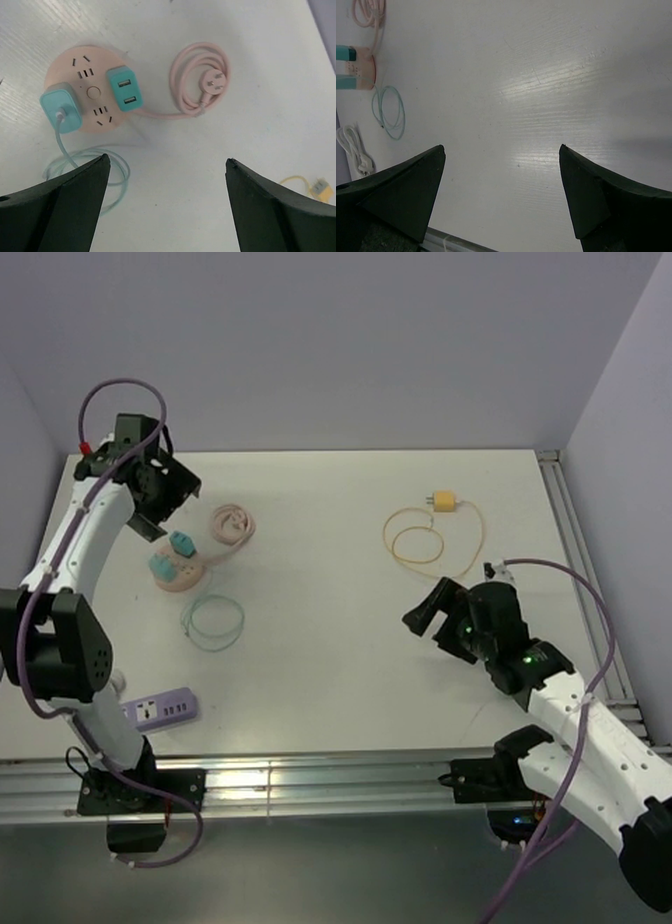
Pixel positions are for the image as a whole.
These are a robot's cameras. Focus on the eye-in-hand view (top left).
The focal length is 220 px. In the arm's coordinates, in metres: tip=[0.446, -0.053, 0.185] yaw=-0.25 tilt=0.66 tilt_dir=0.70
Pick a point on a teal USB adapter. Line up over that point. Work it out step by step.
Teal USB adapter: pixel (124, 88)
Where the gripper would land: (123, 111)
Offset right in the image: about -0.007 m
Offset up in the image: about 0.035 m
Image right, in the arm's axes = (cos(yaw), sin(yaw)) = (cos(-0.25), sin(-0.25)) = (0.969, -0.247)
Image up, in the arm's axes = (-sin(yaw), cos(yaw)) = (0.247, 0.969)
Move = offset right * image right + offset up * image up = -0.007 * (0.969, -0.247) + 0.035 * (0.247, 0.969) = (0.002, 0.036) m
New position = tip + move = (0.446, -0.053) + (0.002, 0.036) = (0.448, -0.017) m
Length of the move = sqrt(0.002^2 + 0.036^2) = 0.036 m
Lined up to begin with (within 0.02 m)? 0.036 >= 0.02, so no
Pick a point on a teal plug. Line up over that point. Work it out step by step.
Teal plug: pixel (60, 106)
Where the gripper would land: (123, 111)
Offset right in the image: about -0.067 m
Offset up in the image: about 0.021 m
Image right, in the arm's axes = (cos(yaw), sin(yaw)) = (cos(-0.25), sin(-0.25)) = (0.969, -0.247)
Image up, in the arm's axes = (-sin(yaw), cos(yaw)) = (0.247, 0.969)
Move = offset right * image right + offset up * image up = -0.067 * (0.969, -0.247) + 0.021 * (0.247, 0.969) = (-0.060, 0.037) m
New position = tip + move = (0.446, -0.053) + (-0.060, 0.037) = (0.386, -0.016) m
Length of the move = sqrt((-0.060)^2 + 0.037^2) = 0.070 m
Lined up to begin with (within 0.02 m)? 0.070 >= 0.02, so no
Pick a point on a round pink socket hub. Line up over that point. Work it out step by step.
Round pink socket hub: pixel (88, 90)
Where the gripper would land: (123, 111)
Offset right in the image: about -0.039 m
Offset up in the image: about 0.029 m
Image right, in the arm's axes = (cos(yaw), sin(yaw)) = (cos(-0.25), sin(-0.25)) = (0.969, -0.247)
Image up, in the arm's axes = (-sin(yaw), cos(yaw)) = (0.247, 0.969)
Move = offset right * image right + offset up * image up = -0.039 * (0.969, -0.247) + 0.029 * (0.247, 0.969) = (-0.031, 0.038) m
New position = tip + move = (0.446, -0.053) + (-0.031, 0.038) = (0.415, -0.015) m
Length of the move = sqrt((-0.031)^2 + 0.038^2) = 0.049 m
Lined up to begin with (within 0.02 m)? 0.049 >= 0.02, so no
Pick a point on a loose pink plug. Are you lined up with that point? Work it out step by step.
Loose pink plug: pixel (215, 83)
Where the gripper would land: (123, 111)
Offset right in the image: about 0.139 m
Offset up in the image: about 0.028 m
Image right, in the arm's axes = (cos(yaw), sin(yaw)) = (cos(-0.25), sin(-0.25)) = (0.969, -0.247)
Image up, in the arm's axes = (-sin(yaw), cos(yaw)) = (0.247, 0.969)
Move = offset right * image right + offset up * image up = 0.139 * (0.969, -0.247) + 0.028 * (0.247, 0.969) = (0.142, -0.007) m
New position = tip + move = (0.446, -0.053) + (0.142, -0.007) = (0.588, -0.060) m
Length of the move = sqrt(0.142^2 + (-0.007)^2) = 0.142 m
Lined up (within 0.02 m)? 0.142 >= 0.02, so no
